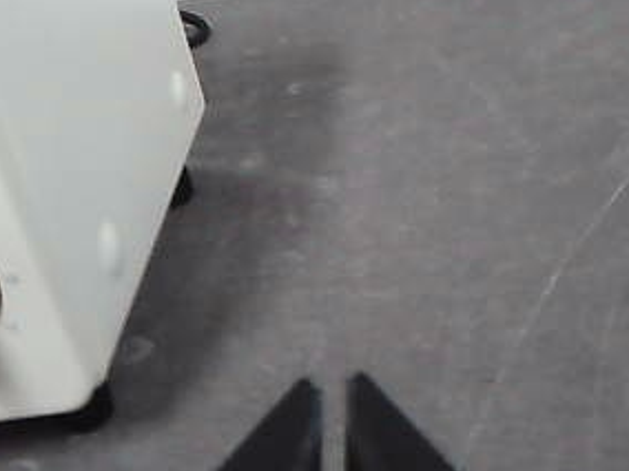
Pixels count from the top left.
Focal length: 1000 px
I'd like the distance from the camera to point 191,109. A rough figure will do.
approx. 18 in
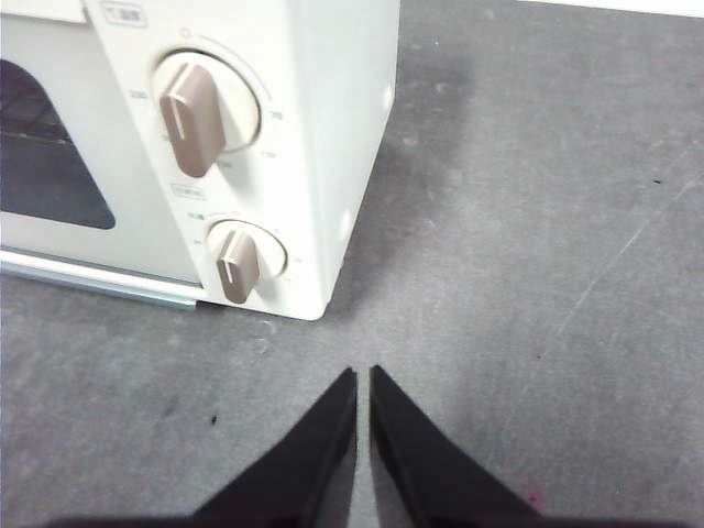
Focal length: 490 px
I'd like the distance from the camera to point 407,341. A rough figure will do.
approx. 11 in
